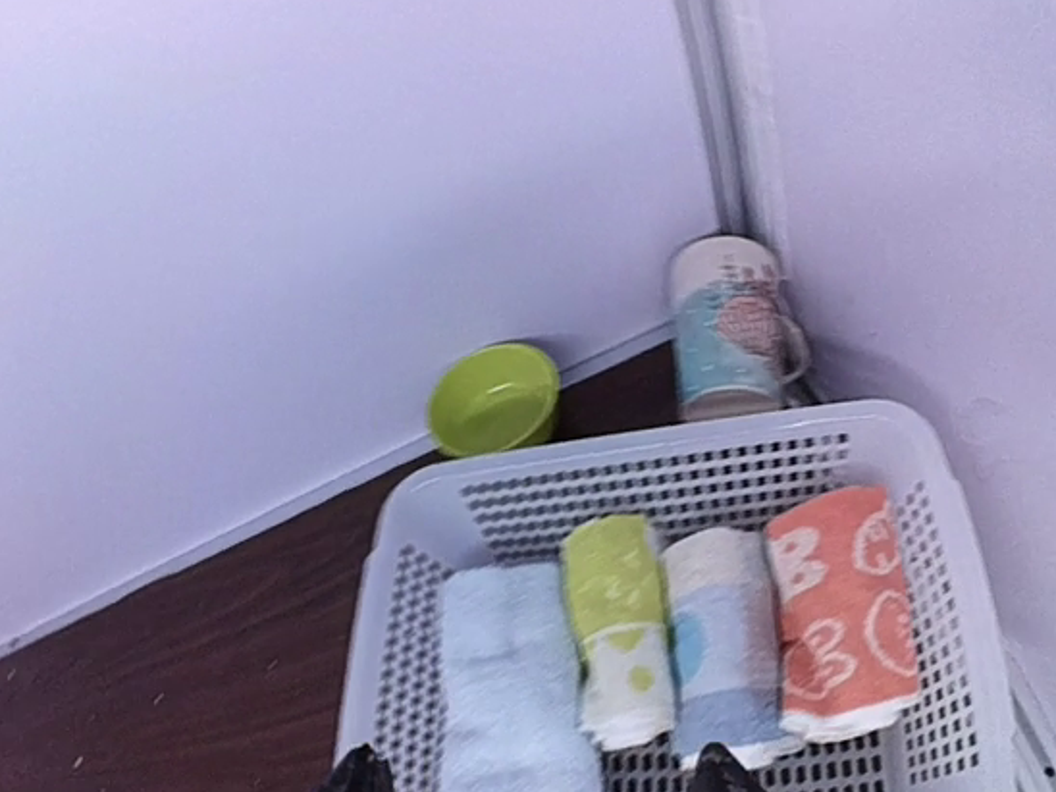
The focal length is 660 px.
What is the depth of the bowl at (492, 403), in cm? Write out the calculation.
True size: about 11.2 cm
Opposite edges: (428, 408), (558, 389)
Size in pixels = sqrt((558 - 428)^2 + (408 - 389)^2) = 131 px
Distance = focal length * true size / size in pixels = 660 * 11.2 / 131 = 56.4 cm
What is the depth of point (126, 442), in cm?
50.4
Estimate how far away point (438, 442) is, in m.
0.54
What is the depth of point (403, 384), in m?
0.55
